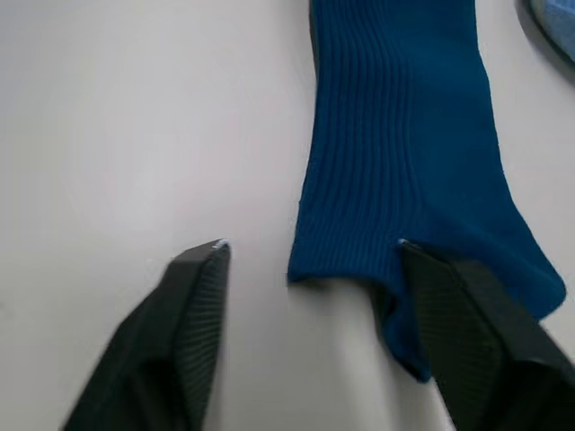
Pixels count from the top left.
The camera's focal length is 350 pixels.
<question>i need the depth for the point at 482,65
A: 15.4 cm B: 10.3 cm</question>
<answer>A</answer>
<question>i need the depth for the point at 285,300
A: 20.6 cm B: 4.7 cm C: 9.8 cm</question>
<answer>C</answer>
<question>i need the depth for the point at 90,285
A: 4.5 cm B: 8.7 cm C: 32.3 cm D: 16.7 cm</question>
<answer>B</answer>
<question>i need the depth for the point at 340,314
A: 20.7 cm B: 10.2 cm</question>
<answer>B</answer>
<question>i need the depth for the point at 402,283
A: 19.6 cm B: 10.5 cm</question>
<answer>B</answer>
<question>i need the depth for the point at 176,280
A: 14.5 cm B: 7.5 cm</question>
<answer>B</answer>
